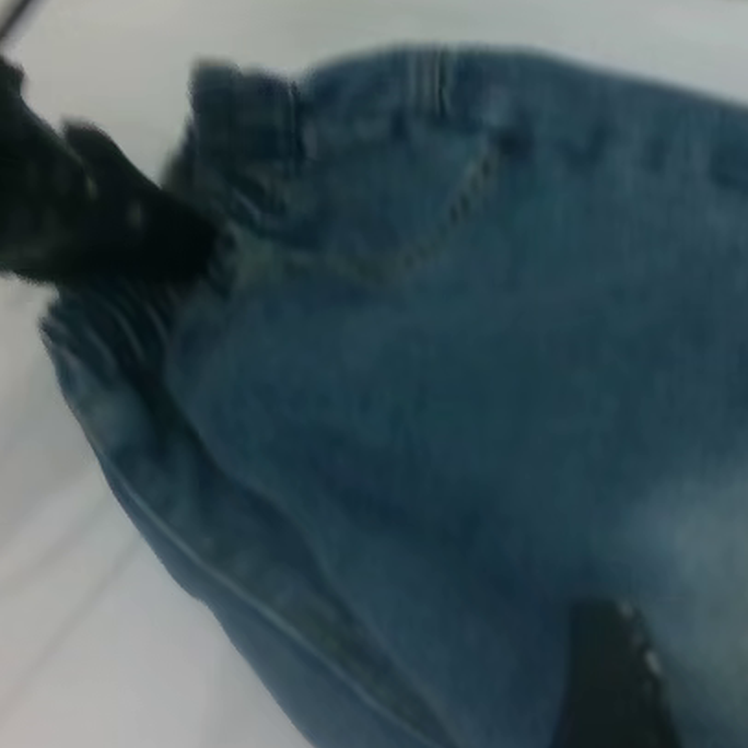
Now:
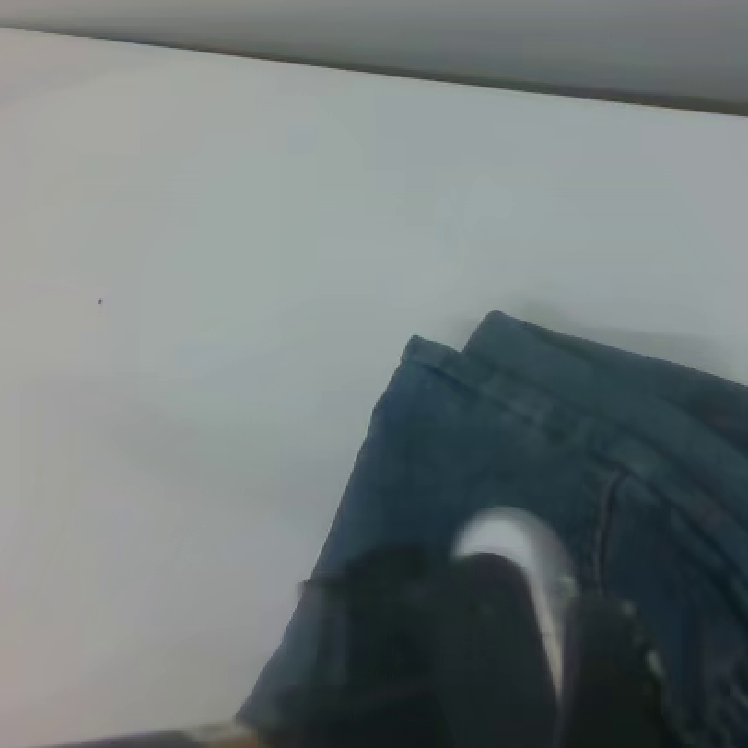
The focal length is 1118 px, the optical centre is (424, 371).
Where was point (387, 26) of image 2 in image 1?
out of view
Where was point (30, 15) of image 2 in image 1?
out of view
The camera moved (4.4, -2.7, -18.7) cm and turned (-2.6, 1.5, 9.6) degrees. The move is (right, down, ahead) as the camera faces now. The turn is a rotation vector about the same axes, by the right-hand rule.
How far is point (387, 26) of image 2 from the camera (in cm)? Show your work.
Match in image 1: out of view, so can't triangulate
Depth by eye ≈ 60.0 cm
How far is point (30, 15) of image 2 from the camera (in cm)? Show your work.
Match in image 1: out of view, so can't triangulate
Depth by eye ≈ 79.1 cm
